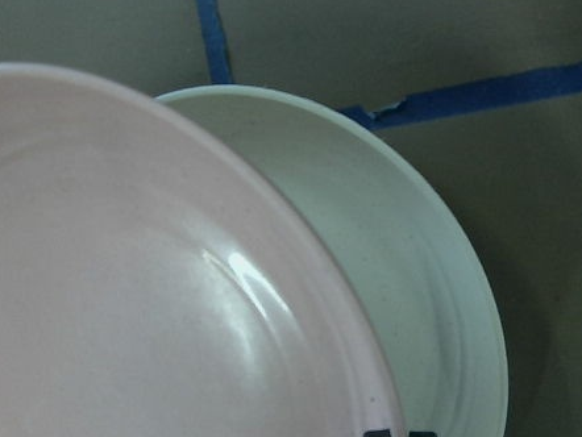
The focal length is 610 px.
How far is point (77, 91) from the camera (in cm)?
14.9
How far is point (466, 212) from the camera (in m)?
0.215
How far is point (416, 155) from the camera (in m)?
0.217
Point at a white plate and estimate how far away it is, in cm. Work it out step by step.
Location: (406, 256)
Endpoints: (254, 89), (505, 419)
Size in the image = √((505 − 254)² + (419 − 89)²) = 415 px
Physical size ≈ 13.7 cm
Distance from the camera = focal length × physical size ÷ size in the image = 610 × 13.7 ÷ 415 = 20.1 cm
